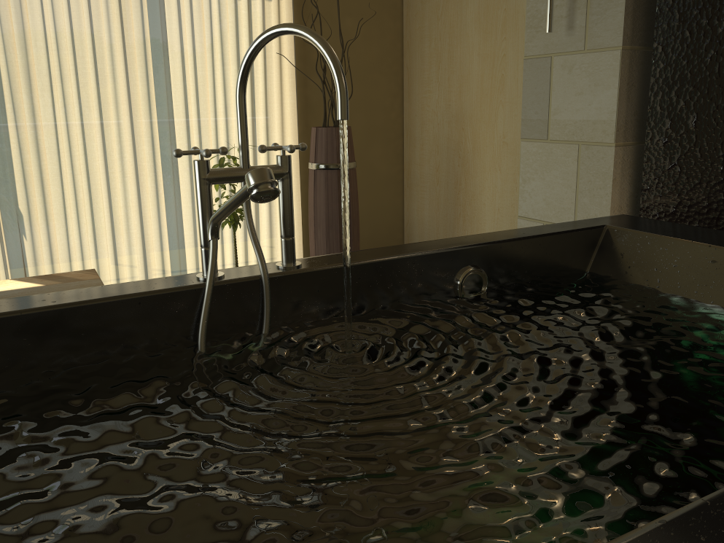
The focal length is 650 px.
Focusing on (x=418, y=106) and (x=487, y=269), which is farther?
(x=418, y=106)

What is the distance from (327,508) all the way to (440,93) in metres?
3.09

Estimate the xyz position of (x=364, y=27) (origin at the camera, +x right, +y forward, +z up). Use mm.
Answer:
(16, 3628, 1379)

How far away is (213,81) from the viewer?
129 inches

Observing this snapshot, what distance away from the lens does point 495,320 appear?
4.34 ft

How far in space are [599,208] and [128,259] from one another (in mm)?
2247

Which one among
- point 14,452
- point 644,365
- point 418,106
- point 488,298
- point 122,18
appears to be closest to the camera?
point 14,452

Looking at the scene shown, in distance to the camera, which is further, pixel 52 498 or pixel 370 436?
pixel 370 436

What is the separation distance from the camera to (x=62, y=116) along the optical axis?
2.98 meters

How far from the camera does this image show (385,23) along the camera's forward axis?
12.1 feet

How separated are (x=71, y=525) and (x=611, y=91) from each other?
6.65 feet

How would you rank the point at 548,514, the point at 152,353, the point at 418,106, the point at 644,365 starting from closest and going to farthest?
the point at 548,514, the point at 644,365, the point at 152,353, the point at 418,106

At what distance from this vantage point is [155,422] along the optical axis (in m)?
0.92

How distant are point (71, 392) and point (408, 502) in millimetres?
600

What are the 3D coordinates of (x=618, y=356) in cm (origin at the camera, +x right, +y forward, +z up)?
(44, 112, -15)

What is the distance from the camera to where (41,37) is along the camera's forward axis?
9.42 feet

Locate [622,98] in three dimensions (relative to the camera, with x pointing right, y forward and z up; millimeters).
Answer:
(859, 2121, 573)

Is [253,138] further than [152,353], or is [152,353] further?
[253,138]

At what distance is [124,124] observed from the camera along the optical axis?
3.10 meters

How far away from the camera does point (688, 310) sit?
4.49 feet

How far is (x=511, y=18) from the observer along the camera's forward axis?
2951 millimetres

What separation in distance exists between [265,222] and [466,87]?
1291mm

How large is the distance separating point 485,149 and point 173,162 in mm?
1571
